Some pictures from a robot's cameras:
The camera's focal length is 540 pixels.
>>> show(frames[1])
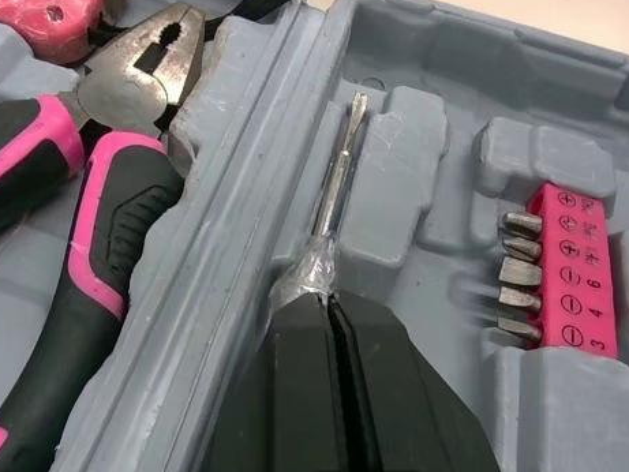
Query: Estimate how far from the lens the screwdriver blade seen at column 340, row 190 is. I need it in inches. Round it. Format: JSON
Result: {"result_in": 5}
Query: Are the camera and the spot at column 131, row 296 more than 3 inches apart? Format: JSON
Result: {"result": true}
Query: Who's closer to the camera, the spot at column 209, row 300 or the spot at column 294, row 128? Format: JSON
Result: {"result": "spot at column 209, row 300"}
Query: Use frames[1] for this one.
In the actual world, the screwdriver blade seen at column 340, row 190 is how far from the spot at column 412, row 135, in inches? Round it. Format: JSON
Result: {"result_in": 1}
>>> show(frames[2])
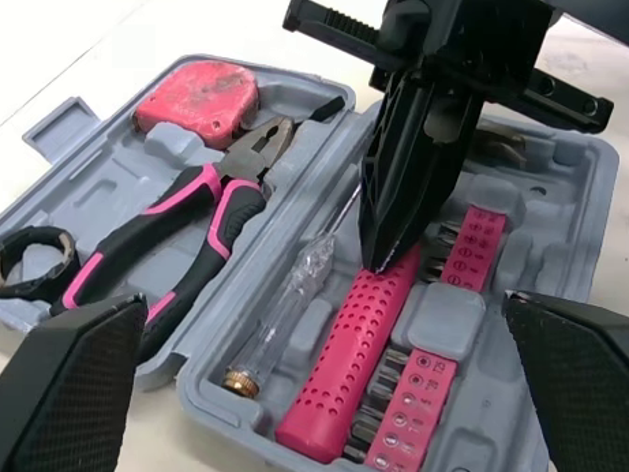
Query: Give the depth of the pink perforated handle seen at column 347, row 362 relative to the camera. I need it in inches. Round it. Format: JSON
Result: {"result_in": 7}
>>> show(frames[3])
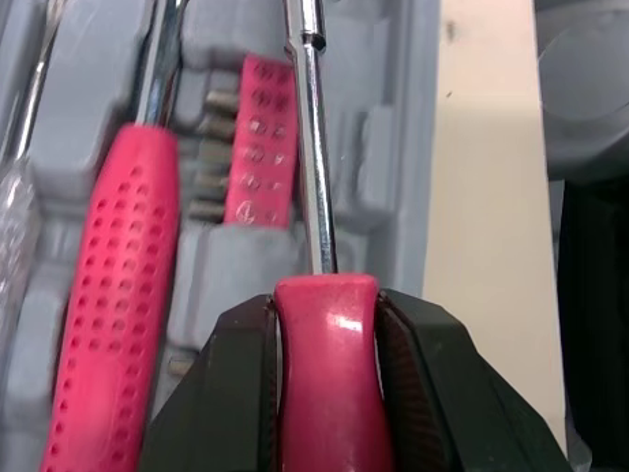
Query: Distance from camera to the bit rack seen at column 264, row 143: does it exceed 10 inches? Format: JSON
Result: {"result": false}
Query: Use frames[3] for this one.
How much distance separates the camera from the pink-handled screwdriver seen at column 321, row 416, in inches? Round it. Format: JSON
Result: {"result_in": 3}
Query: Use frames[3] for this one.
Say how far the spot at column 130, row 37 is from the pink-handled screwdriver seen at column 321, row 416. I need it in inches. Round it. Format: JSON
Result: {"result_in": 5}
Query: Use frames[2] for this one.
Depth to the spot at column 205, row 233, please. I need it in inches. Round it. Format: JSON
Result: {"result_in": 10}
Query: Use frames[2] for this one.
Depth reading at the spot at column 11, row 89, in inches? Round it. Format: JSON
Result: {"result_in": 15}
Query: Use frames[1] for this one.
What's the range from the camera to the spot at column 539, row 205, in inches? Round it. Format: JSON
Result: {"result_in": 6}
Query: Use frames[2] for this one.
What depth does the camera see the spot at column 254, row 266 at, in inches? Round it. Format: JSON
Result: {"result_in": 8}
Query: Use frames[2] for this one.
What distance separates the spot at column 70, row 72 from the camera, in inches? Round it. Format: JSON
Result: {"result_in": 15}
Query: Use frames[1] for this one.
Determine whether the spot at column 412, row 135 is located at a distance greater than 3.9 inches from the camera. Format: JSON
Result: {"result": true}
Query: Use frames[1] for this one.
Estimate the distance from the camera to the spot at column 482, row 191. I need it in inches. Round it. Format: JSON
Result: {"result_in": 6}
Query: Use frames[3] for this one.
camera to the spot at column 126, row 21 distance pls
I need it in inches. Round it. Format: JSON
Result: {"result_in": 6}
